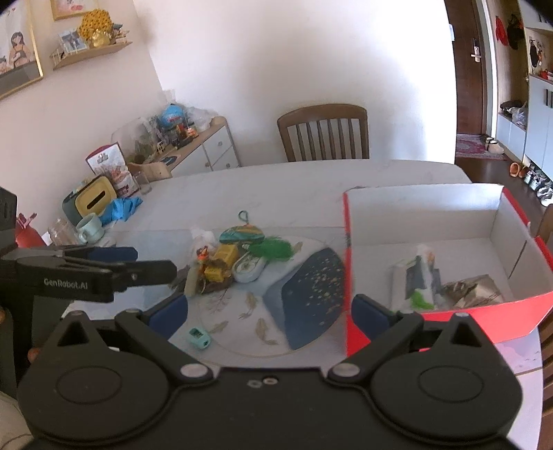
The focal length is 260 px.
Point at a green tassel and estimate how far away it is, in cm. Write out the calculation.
Position in the image: (273, 249)
Endpoints: (247, 249), (292, 248)
Apparent size = sqrt((292 - 247)^2 + (249 - 248)^2) = 45 px
True size ≈ 8.0 cm
Distance = focal length * true size / apparent size = 260 * 8.0 / 45 = 46.2 cm
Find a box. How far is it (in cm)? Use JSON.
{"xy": [475, 227], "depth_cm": 33.5}
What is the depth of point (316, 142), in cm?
126.9
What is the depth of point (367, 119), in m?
1.075
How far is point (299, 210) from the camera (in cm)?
54.4
